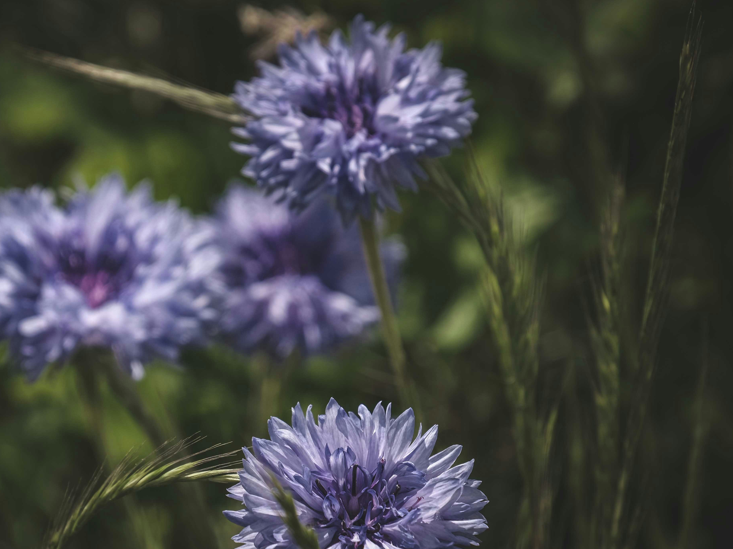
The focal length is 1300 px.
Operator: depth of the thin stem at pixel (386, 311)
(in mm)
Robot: The depth is 207 mm.
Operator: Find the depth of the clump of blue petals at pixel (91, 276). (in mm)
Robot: I'd estimate 225 mm.
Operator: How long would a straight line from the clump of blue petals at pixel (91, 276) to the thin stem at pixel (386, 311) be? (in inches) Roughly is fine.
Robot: roughly 2 in
